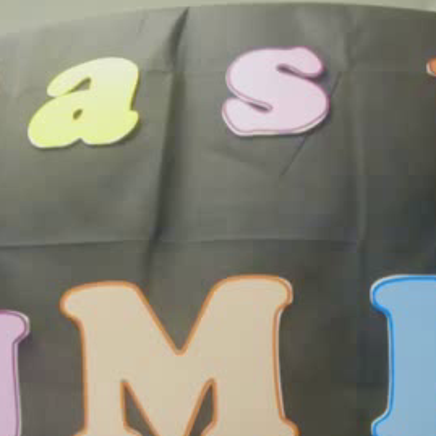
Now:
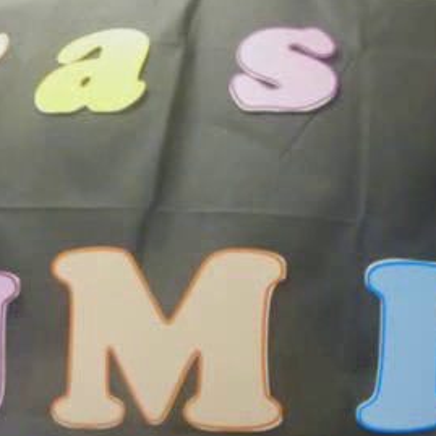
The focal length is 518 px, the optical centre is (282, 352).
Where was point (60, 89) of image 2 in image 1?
[53, 123]
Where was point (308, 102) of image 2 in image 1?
[301, 123]
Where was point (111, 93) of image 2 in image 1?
[104, 124]
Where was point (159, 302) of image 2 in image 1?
[169, 333]
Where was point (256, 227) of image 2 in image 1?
[260, 252]
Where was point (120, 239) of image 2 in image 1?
[126, 271]
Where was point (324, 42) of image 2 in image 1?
[312, 61]
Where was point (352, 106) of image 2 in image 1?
[344, 124]
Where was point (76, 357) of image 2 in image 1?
[92, 392]
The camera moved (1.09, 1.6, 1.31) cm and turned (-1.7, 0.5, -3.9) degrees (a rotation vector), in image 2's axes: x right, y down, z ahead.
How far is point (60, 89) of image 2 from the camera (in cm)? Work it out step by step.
Same point in image 1: (53, 123)
Lens distortion: too large to triangulate
Depth by eye ≈ 79.8 cm
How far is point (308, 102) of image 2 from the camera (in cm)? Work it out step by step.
Same point in image 1: (301, 123)
Lens distortion: too large to triangulate
Depth by eye ≈ 81.9 cm
